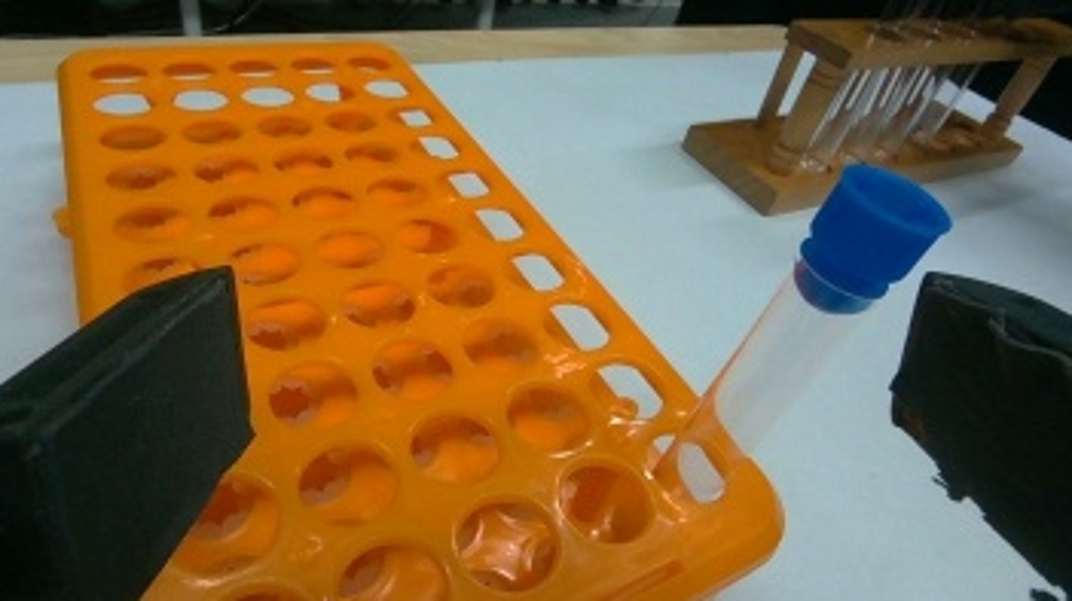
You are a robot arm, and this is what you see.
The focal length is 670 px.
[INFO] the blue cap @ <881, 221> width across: 1.9cm
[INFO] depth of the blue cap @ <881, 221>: 9.1cm
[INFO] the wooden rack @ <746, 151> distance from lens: 34.6cm
